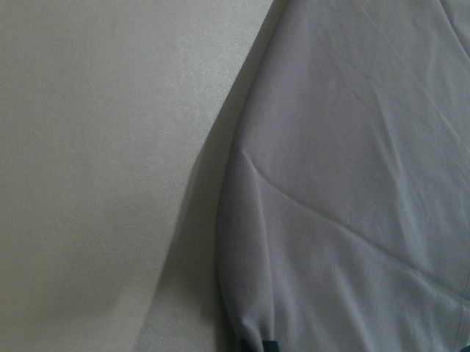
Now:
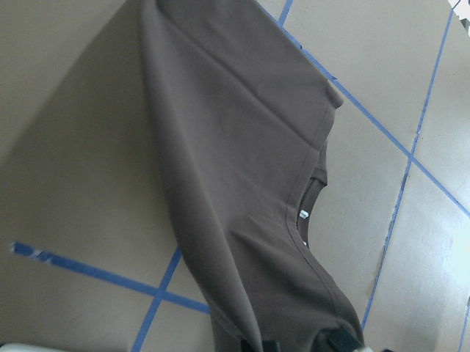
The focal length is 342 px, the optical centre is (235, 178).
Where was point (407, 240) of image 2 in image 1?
out of view
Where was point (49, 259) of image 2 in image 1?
out of view
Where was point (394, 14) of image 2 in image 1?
out of view
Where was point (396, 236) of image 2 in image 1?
out of view
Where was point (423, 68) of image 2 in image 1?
out of view
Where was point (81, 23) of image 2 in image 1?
out of view
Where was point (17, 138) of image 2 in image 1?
out of view
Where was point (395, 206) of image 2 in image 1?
out of view
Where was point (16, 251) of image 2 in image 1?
out of view
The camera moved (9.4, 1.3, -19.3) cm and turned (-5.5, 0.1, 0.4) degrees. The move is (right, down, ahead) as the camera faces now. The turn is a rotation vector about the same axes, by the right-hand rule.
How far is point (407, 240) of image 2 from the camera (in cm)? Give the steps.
In image 1: out of view, so can't triangulate
Depth ≈ 68.0 cm
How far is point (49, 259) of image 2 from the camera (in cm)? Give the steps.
In image 1: out of view, so can't triangulate
Depth ≈ 32.8 cm
